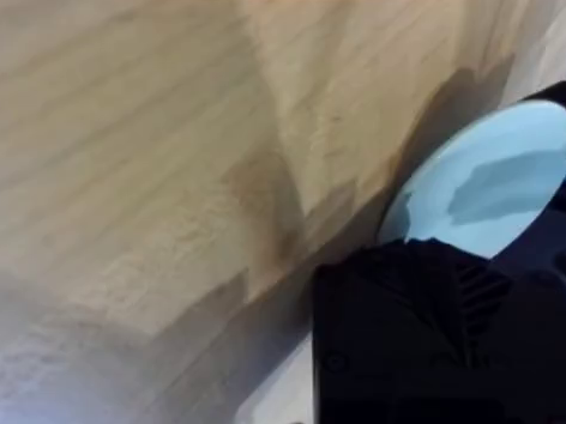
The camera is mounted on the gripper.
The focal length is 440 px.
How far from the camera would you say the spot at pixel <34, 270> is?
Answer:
about 2.6 in
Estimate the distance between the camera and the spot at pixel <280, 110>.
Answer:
about 3.8 in
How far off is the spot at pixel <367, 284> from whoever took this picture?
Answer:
about 5.9 in
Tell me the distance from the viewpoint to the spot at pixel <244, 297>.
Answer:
about 4.7 in
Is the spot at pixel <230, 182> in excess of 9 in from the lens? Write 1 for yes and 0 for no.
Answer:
0
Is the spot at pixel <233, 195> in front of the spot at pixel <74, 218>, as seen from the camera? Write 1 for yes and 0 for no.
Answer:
0
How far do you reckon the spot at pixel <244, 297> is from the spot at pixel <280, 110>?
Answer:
about 2.0 in
